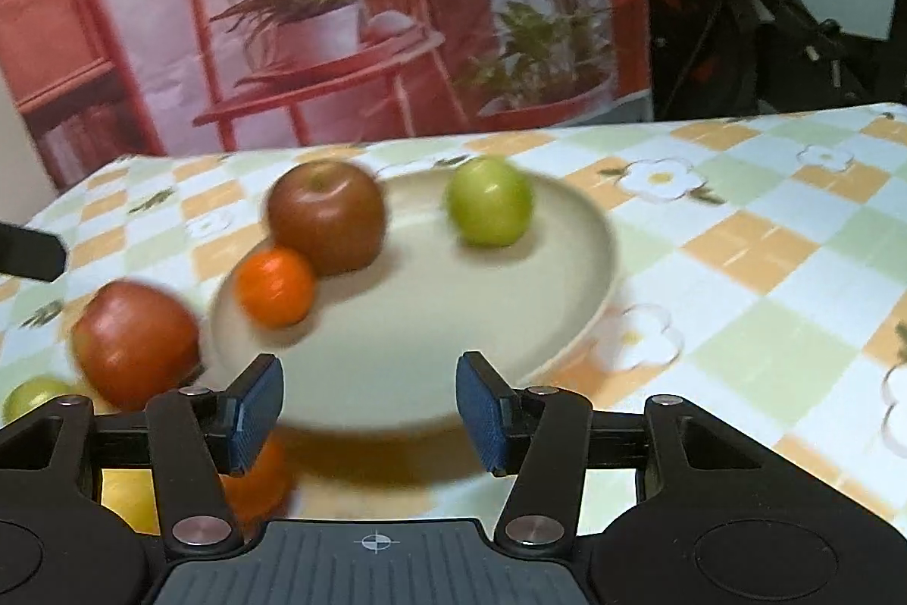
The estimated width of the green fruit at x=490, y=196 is 44 millimeters.
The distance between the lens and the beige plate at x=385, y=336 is 255 millimeters.
